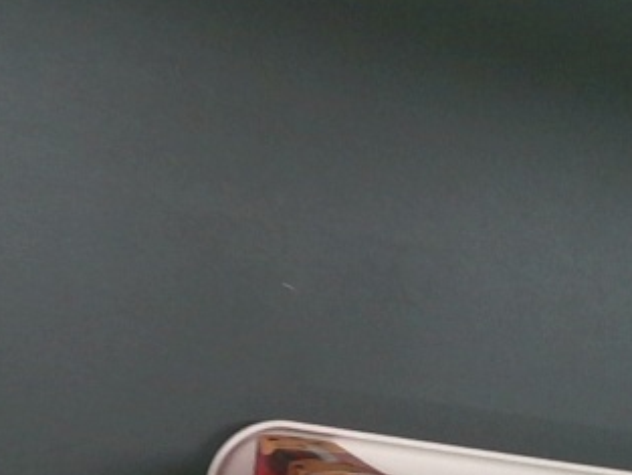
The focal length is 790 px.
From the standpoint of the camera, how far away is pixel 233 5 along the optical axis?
0.382 m

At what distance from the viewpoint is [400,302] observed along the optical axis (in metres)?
0.392

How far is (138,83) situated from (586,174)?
0.231 m

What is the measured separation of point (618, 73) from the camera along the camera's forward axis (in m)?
0.434

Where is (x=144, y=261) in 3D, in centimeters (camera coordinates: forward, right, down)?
(36.0, -8.1, 1.1)

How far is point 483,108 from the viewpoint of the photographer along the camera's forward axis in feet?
1.350

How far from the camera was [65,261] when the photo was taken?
1.153 ft

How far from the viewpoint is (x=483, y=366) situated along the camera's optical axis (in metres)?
0.401

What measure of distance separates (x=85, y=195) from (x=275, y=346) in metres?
0.115

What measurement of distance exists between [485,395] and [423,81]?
0.159 meters

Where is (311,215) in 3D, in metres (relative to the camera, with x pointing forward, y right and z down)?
(0.383, -0.003, -0.010)

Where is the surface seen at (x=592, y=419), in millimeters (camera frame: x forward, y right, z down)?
(412, 137, 92)

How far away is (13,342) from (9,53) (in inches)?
5.28

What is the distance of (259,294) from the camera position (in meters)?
0.374

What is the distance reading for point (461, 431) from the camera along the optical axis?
39.6 centimetres

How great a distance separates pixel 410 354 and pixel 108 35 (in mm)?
212

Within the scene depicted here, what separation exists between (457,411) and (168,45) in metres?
0.227

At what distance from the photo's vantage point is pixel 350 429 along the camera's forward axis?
38.1 cm
